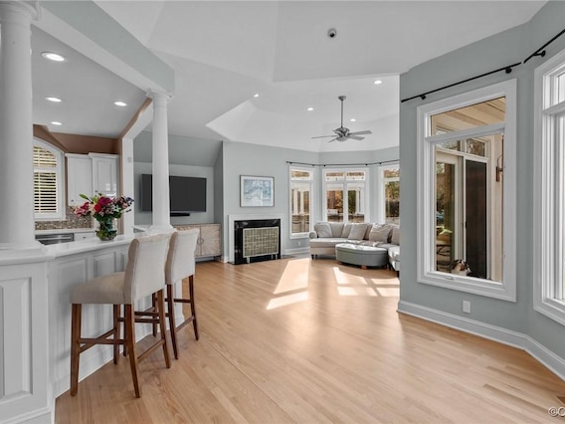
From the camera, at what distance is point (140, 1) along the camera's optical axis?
9.22ft

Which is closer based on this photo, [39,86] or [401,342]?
[401,342]

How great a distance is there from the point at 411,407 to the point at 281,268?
4.75m

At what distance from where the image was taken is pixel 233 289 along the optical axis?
5.04m

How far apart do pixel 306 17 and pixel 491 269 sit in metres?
3.30

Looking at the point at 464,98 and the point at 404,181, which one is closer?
the point at 464,98

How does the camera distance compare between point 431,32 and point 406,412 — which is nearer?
point 406,412

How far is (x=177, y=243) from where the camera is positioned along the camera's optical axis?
2866 millimetres

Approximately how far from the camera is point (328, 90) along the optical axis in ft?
17.7

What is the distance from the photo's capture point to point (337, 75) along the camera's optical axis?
12.5ft

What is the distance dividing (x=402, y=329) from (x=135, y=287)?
8.61 ft

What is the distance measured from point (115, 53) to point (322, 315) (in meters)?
3.39

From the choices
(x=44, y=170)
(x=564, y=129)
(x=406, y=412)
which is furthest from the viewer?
(x=44, y=170)

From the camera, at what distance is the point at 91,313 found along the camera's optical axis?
2.64m

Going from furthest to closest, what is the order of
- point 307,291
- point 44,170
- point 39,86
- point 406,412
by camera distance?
1. point 44,170
2. point 307,291
3. point 39,86
4. point 406,412

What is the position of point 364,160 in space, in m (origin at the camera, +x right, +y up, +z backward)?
(2.27, 1.41, -8.59)

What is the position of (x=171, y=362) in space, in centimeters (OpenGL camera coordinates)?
(-93, -127, -269)

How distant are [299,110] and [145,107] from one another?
3423mm

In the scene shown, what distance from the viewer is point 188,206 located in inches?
286

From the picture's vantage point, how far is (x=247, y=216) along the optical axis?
25.3ft

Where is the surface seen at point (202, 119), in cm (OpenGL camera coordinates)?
(-146, 168, -579)

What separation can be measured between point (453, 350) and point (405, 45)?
125 inches

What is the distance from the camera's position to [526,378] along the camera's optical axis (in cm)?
231
